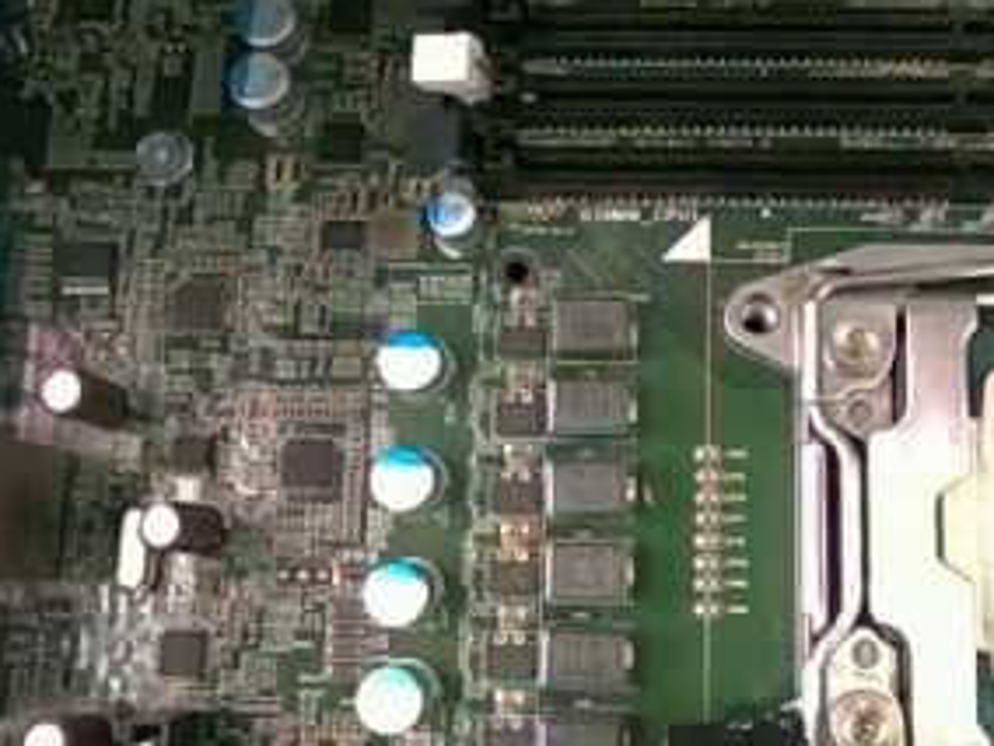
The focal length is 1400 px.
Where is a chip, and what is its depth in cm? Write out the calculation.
Position in the image: (586, 572)
Edges: (544, 572), (631, 572)
Size in pixels = 631 - 544 = 87 px
True size ~ 1.1 cm
Distance from the camera = focal length * true size / size in pixels = 1400 * 1.1 / 87 = 17.7 cm
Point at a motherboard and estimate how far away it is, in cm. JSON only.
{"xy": [477, 288], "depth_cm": 18.6}
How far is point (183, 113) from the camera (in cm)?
19.3
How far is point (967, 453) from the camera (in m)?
0.174
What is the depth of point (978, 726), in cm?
16.5
